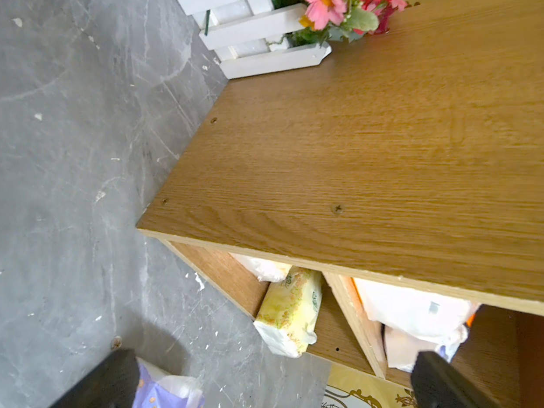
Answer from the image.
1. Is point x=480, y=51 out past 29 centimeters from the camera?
No.
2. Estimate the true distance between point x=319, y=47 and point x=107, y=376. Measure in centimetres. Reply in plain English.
Close to 27.3 centimeters.
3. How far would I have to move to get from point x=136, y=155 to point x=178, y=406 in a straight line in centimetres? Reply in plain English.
The distance is about 19.1 centimeters.
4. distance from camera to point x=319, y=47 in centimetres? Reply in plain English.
Its depth is about 26.8 centimeters.
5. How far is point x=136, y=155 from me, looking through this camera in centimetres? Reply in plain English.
That's 24.2 centimeters.
